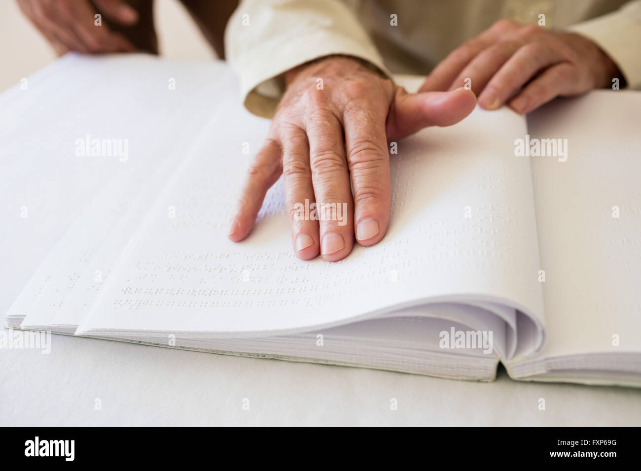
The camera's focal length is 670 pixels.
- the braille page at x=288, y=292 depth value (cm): 43
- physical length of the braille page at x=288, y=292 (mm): 280
